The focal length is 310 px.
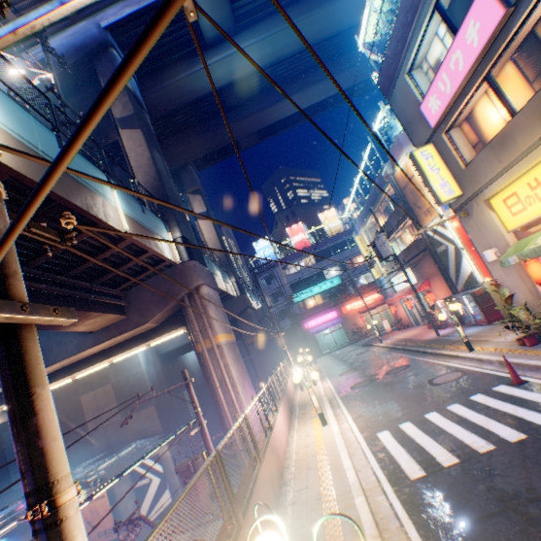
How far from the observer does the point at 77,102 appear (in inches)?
815

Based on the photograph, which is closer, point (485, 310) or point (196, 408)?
point (196, 408)

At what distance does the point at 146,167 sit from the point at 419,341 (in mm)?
21074

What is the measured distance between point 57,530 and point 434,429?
940 cm

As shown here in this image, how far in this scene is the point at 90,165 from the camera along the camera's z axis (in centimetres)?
1085

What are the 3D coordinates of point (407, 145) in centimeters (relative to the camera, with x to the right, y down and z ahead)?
(868, -794, 2052)

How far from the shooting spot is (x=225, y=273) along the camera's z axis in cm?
3009

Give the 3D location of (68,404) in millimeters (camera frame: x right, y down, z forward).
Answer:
(-17211, 11432, 25316)

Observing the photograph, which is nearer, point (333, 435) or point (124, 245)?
point (333, 435)

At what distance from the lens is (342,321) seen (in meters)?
45.8

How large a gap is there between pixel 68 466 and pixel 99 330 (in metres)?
16.3

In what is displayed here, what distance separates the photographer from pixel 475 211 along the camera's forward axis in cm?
1233

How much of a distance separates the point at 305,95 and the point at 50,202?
2847 centimetres

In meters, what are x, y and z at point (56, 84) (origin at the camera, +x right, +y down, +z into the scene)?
(-8.76, -7.55, 12.64)

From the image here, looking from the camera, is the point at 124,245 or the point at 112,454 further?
the point at 112,454

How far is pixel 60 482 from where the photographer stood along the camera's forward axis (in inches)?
59.0

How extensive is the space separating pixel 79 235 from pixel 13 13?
15.5 metres

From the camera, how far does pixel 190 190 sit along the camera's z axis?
32.9 meters

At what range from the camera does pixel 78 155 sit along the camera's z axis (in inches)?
402

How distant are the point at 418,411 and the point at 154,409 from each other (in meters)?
21.3

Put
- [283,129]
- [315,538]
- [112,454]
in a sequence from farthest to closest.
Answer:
1. [283,129]
2. [112,454]
3. [315,538]

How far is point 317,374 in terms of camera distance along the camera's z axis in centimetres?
1216

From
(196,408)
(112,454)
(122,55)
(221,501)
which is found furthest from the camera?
(112,454)
